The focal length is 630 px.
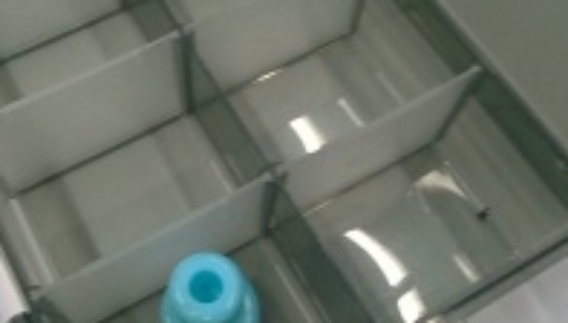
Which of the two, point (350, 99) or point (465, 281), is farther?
point (350, 99)

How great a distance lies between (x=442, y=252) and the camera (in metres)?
0.19

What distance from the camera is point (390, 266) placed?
188 millimetres

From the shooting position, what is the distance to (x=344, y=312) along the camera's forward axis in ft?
0.50

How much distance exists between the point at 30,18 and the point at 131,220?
74mm

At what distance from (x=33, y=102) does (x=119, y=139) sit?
0.04 m

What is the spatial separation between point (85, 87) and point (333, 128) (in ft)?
0.27

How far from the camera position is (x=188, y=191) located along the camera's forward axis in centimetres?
19.2

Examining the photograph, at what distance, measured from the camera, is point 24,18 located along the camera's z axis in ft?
0.65

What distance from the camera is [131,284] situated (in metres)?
0.16

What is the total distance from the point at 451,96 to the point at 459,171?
35 millimetres

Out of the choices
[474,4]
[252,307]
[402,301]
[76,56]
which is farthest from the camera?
[474,4]

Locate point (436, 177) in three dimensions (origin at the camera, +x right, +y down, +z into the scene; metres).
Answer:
(0.047, 0.005, 0.201)

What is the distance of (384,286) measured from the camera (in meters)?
0.18

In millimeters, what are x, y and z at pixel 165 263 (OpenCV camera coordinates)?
(-31, 27, 161)

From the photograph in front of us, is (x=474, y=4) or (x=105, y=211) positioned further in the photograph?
(x=474, y=4)

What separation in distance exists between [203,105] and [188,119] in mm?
18

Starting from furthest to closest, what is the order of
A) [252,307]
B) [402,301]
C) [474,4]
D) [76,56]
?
[474,4]
[76,56]
[402,301]
[252,307]

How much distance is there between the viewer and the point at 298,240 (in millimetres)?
161

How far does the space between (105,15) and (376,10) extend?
0.309ft

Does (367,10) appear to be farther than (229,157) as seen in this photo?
Yes

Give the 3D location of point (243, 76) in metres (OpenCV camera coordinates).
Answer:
(-0.014, -0.028, 0.206)

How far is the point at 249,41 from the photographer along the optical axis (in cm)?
19.1
